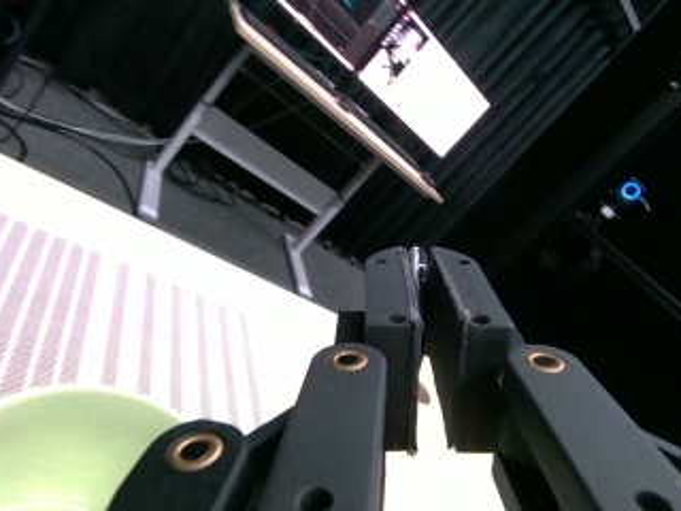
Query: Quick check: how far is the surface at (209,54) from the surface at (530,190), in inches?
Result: Straight line: 58.3 in.
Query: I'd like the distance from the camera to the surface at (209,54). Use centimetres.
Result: Its depth is about 206.5 cm.
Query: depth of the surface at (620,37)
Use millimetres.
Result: Close to 2374 mm.
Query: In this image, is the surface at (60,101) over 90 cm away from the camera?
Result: Yes.
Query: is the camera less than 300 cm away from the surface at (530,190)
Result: Yes.
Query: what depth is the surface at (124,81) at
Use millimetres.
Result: That's 2079 mm.
